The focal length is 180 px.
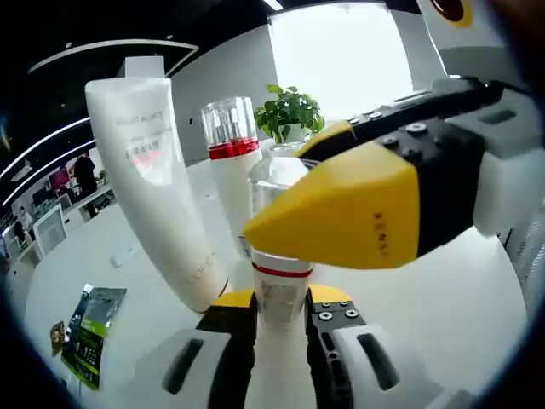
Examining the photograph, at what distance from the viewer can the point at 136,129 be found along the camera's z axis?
0.063 meters

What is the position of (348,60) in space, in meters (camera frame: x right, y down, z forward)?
(0.922, -1.825, 1.580)

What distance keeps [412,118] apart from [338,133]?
0.038 metres

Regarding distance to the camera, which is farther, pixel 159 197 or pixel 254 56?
pixel 254 56

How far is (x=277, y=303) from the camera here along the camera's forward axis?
0.081 metres

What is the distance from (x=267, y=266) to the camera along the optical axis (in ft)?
0.218

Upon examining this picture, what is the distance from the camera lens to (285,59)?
74.24 inches

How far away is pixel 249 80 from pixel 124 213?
2.767 m

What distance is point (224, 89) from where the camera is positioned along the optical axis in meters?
2.318

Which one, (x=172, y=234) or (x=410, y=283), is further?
(x=410, y=283)

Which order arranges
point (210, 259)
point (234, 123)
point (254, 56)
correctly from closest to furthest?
point (210, 259), point (234, 123), point (254, 56)

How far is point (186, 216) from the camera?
0.094 meters

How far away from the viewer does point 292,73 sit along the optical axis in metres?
1.963

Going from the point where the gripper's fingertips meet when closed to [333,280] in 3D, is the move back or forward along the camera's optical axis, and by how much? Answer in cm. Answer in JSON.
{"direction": "forward", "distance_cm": 2.8}

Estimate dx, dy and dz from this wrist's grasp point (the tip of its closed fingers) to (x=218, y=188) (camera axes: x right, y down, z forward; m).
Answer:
(-0.049, -0.065, 0.032)

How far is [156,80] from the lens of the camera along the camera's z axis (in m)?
0.069

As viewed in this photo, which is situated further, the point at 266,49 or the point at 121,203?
the point at 266,49

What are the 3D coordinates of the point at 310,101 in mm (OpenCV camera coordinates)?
(180, -534, 814)

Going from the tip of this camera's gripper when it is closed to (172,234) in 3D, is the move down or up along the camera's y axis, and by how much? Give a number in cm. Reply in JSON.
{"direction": "up", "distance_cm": 3.5}

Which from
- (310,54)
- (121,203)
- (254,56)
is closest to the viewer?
(121,203)

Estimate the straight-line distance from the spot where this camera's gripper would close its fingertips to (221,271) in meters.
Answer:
0.038

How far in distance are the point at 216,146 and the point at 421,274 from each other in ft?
0.746

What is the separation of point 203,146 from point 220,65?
4.828ft

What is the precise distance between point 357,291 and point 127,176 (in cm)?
18.2

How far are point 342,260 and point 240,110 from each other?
14.2 centimetres

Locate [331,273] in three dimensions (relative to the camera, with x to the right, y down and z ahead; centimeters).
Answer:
(5.5, 6.7, 16.1)

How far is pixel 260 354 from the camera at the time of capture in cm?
9.7
